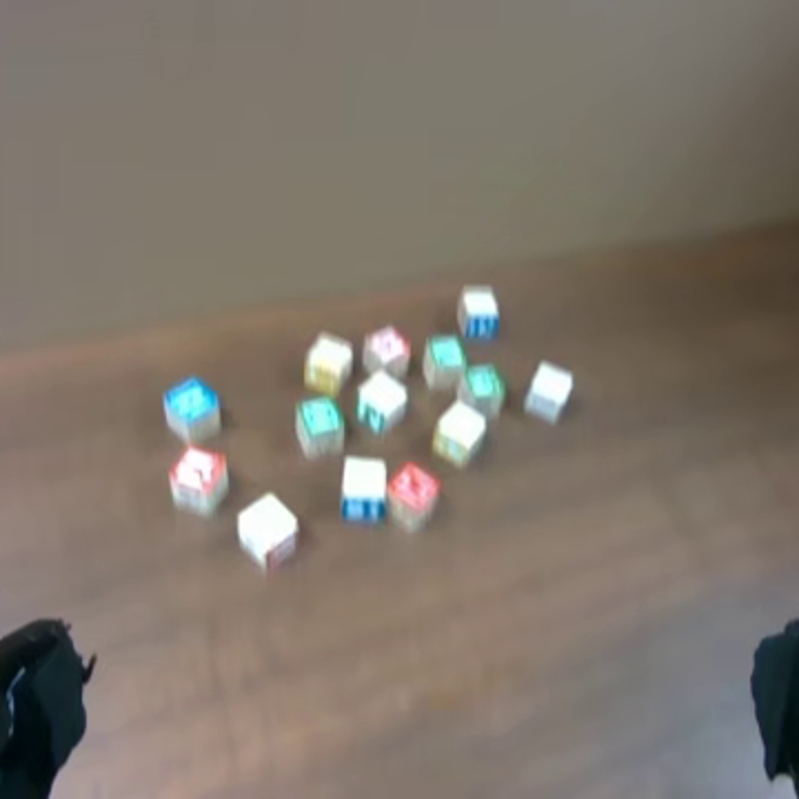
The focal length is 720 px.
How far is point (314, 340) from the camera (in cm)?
64.3
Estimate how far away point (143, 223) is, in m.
0.547
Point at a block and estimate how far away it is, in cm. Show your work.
Location: (267, 524)
Edges: (247, 506), (288, 555)
Span in the image = √((288 - 247)² + (555 - 506)²) = 64 px
Physical span ≈ 4.4 cm
Distance from the camera = focal length × physical span / span in the image = 720 × 4.4 / 64 = 49.5 cm
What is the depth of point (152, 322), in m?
0.622
